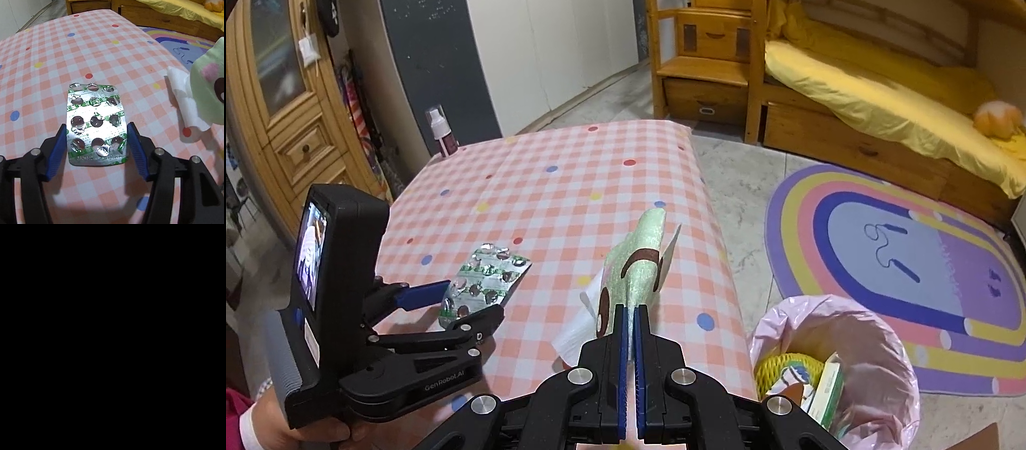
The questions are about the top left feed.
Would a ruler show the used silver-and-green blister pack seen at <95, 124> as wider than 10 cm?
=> No
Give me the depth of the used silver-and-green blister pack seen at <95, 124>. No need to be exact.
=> Roughly 12 cm.
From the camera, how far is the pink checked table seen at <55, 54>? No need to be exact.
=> It's roughly 21 cm from the lens.
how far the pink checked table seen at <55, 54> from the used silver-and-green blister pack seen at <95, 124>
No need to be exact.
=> Roughly 15 cm.
